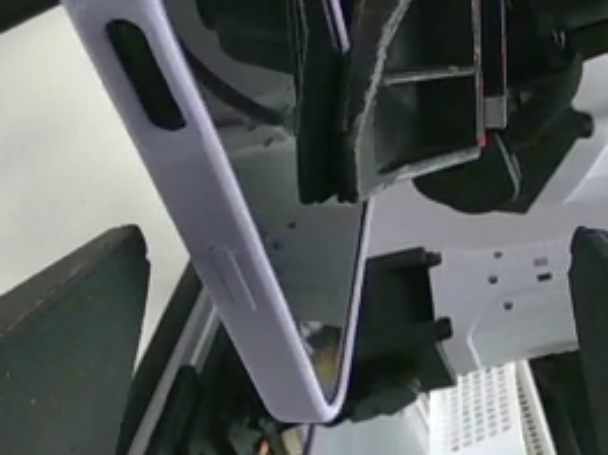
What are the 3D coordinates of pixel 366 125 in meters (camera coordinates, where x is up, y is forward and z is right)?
(0.022, 0.192, 0.013)

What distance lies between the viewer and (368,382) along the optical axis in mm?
528

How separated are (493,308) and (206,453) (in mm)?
182

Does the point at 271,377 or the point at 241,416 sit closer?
the point at 271,377

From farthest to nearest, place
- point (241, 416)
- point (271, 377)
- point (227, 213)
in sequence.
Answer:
point (241, 416), point (271, 377), point (227, 213)

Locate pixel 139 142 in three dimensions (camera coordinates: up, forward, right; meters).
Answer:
(0.011, 0.119, -0.021)

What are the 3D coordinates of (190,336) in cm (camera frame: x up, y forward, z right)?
(-6.4, 56.1, -6.7)

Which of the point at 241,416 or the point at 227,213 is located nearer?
the point at 227,213

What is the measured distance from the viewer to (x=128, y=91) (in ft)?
0.37

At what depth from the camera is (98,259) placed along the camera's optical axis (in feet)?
0.43

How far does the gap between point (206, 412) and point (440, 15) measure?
35.7 centimetres

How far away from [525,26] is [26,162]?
0.26m

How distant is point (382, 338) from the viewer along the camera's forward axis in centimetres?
52.0

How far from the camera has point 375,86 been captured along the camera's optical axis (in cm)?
19.5

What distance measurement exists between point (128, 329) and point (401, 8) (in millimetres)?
104

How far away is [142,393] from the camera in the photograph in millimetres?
507

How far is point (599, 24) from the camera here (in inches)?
12.55

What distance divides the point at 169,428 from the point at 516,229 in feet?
1.50

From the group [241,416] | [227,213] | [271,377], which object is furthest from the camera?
[241,416]

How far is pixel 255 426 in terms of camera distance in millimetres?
584

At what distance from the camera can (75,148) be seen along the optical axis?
0.50m

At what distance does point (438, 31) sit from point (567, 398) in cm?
182.3
